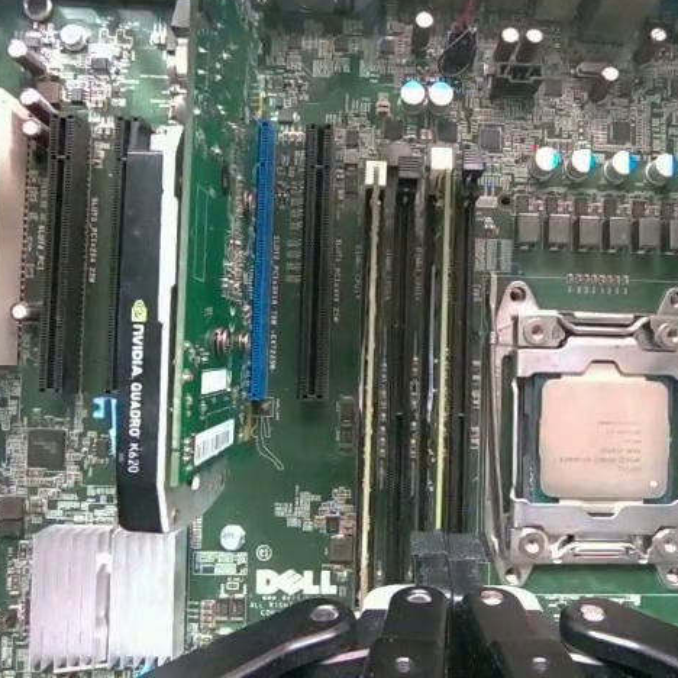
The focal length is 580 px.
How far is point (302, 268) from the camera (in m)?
0.19
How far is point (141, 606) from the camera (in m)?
0.18
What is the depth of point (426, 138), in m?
0.20
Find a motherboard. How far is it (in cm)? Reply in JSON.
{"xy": [341, 273], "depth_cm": 19.3}
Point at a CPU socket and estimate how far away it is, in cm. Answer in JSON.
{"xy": [599, 459], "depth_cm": 18.8}
